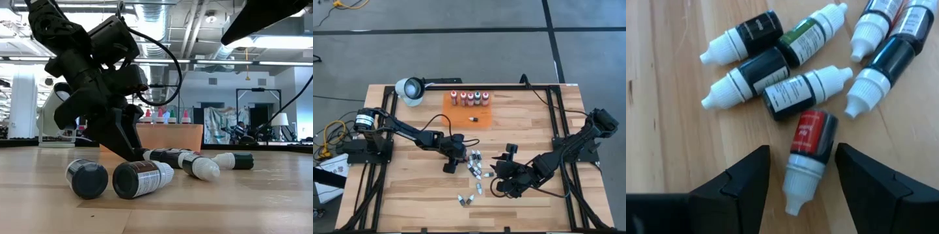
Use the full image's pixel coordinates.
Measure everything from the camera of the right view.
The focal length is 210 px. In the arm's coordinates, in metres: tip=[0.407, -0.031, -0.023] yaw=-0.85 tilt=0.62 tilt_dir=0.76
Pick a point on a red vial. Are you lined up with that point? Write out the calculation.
Red vial: at (810, 146)
Going straight down, the gripper lands at: (805, 155)
Gap right in the image: about 0.001 m
Gap up in the image: about 0.001 m
Image right, in the arm's axes = (cos(yaw), sin(yaw)) = (cos(-0.85), sin(-0.85)) = (0.660, -0.751)
Image up, in the arm's axes = (-sin(yaw), cos(yaw)) = (0.751, 0.660)
Move = gap right * image right + gap up * image up = 0.001 * (0.660, -0.751) + 0.001 * (0.751, 0.660) = (0.001, 0.000) m
New position = tip + move = (0.407, -0.031) + (0.001, 0.000) = (0.408, -0.031) m
Length of the move = sqrt(0.001^2 + 0.000^2) = 0.001 m
Lined up (within 0.02 m)? 0.001 < 0.02, so yes
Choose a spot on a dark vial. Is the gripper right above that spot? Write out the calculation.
Dark vial: at (804, 92)
Going straight down, the gripper lands at: (805, 155)
Gap right in the image: about -0.002 m
Gap up in the image: about 0.025 m
Image right, in the arm's axes = (cos(yaw), sin(yaw)) = (cos(-0.85), sin(-0.85)) = (0.660, -0.751)
Image up, in the arm's axes = (-sin(yaw), cos(yaw)) = (0.751, 0.660)
Move = gap right * image right + gap up * image up = -0.002 * (0.660, -0.751) + 0.025 * (0.751, 0.660) = (0.017, 0.018) m
New position = tip + move = (0.407, -0.031) + (0.017, 0.018) = (0.424, -0.013) m
Length of the move = sqrt(0.017^2 + 0.018^2) = 0.025 m
Lined up (within 0.02 m)? 0.025 >= 0.02, so no
